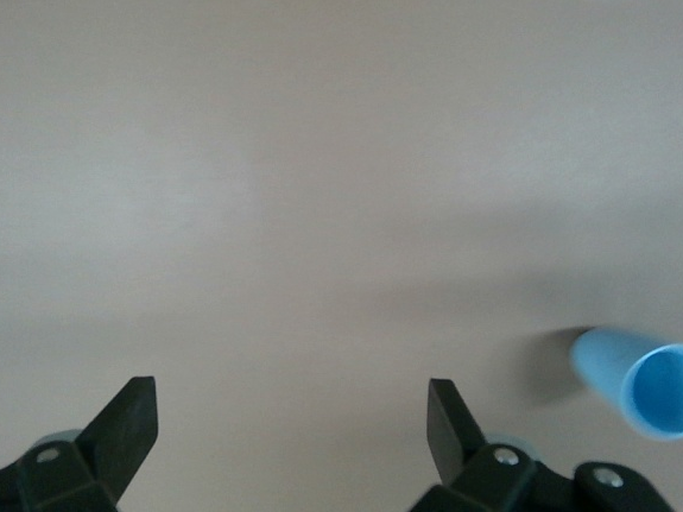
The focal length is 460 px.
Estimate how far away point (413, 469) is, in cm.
48.5
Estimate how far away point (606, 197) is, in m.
0.471
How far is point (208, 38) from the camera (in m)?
0.465
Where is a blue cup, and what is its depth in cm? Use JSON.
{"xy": [658, 386], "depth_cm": 43.2}
